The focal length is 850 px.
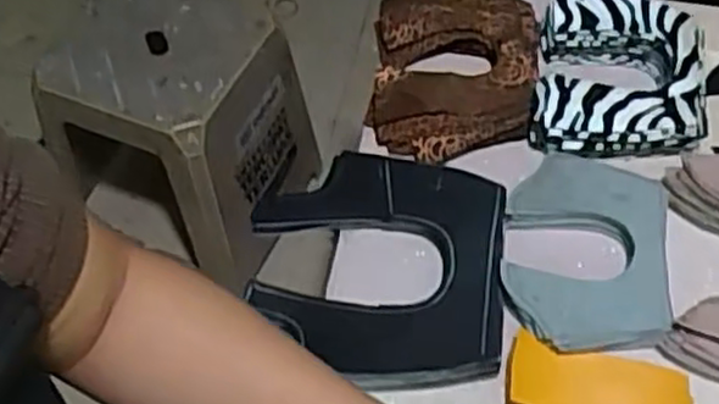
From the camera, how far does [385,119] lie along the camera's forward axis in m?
0.69

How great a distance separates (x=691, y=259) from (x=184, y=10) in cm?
86.0

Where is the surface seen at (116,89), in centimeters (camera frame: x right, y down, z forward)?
(-33.0, -15.3, 117.7)

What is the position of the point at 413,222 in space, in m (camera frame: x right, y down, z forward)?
(0.040, 0.015, 0.634)

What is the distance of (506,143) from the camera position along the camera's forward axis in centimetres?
69.5

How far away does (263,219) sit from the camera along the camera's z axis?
647 mm

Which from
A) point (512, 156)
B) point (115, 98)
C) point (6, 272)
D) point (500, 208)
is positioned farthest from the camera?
point (115, 98)

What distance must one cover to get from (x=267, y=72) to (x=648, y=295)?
2.600 feet

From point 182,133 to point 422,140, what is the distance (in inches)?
21.13

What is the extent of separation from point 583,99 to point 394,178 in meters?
0.16

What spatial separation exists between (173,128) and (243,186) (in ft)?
0.56

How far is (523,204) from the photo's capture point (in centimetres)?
63.8

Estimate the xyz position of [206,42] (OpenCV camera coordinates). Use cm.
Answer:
(-21.3, -22.3, 120.1)

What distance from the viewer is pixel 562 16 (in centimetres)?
71.5

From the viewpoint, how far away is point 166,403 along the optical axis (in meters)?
0.38

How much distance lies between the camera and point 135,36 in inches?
49.15

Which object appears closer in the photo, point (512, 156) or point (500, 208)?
point (500, 208)

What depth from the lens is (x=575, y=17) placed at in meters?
0.70

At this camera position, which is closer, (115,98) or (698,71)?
(698,71)

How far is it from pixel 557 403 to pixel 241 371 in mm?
274

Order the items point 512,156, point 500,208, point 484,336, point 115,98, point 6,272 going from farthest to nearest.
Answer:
point 115,98 > point 512,156 > point 500,208 > point 484,336 > point 6,272

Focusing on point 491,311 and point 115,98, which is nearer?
point 491,311

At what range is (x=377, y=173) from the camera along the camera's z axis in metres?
0.67
